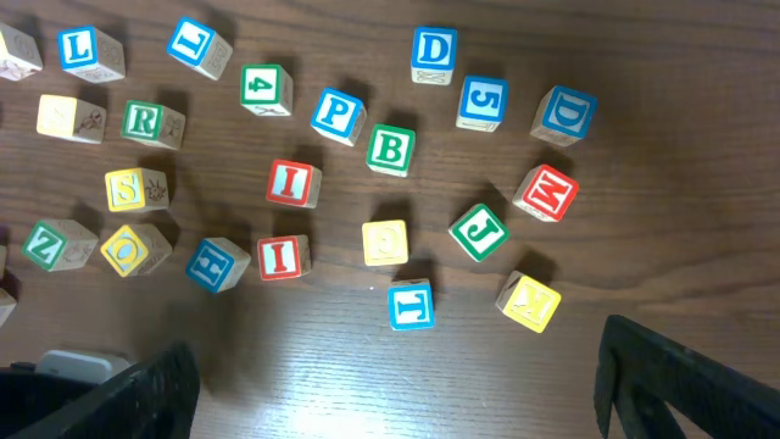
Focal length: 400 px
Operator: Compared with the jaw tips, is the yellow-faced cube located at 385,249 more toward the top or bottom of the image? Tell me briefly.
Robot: The yellow-faced cube located at 385,249 is nearer the top of the image than the jaw tips.
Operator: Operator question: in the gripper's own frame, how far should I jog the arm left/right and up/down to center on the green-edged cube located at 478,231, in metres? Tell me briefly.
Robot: Shift 0.062 m right and 0.051 m down.
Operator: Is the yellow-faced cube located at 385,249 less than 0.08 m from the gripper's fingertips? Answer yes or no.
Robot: no
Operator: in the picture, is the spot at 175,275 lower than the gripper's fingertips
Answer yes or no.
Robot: No.
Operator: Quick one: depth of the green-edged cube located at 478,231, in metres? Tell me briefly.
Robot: I'd estimate 0.273 m.
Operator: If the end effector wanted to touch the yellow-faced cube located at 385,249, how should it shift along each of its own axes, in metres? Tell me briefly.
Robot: Shift 0.002 m left, 0.065 m down and 0.172 m forward.
